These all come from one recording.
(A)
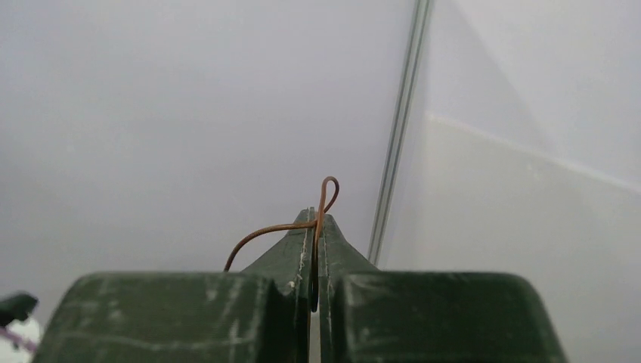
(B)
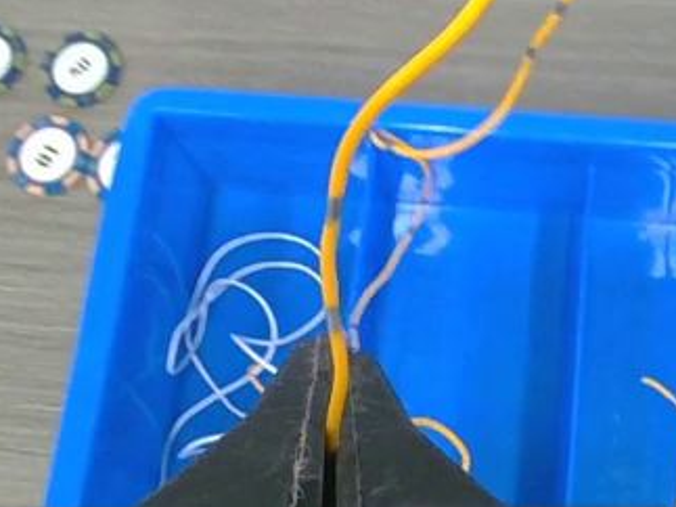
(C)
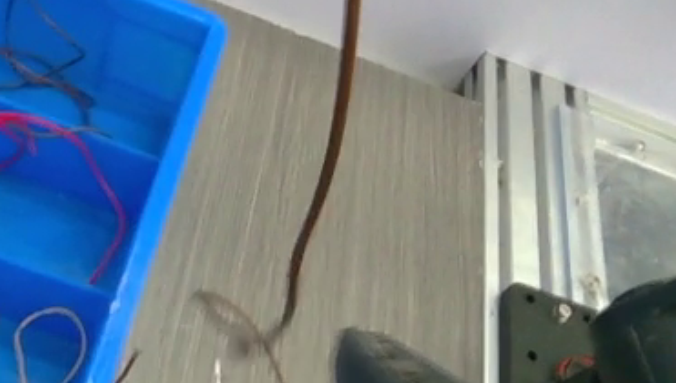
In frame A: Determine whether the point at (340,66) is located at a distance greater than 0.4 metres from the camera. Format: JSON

{"value": true}

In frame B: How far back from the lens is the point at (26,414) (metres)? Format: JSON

{"value_m": 0.403}

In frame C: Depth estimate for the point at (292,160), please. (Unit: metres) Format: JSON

{"value_m": 0.511}

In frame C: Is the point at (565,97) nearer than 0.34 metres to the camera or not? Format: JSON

{"value": false}

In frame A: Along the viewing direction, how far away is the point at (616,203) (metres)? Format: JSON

{"value_m": 0.505}

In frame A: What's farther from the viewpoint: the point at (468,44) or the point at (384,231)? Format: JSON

{"value": "point at (384,231)"}

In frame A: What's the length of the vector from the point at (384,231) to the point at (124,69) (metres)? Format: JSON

{"value_m": 0.793}

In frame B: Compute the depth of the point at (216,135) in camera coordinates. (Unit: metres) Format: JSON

{"value_m": 0.355}

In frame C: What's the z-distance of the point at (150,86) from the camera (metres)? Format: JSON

{"value_m": 0.457}

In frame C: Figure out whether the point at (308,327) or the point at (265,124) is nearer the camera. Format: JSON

{"value": "point at (308,327)"}

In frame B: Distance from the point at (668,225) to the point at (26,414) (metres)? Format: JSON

{"value_m": 0.292}

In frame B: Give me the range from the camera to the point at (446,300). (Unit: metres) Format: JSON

{"value_m": 0.389}

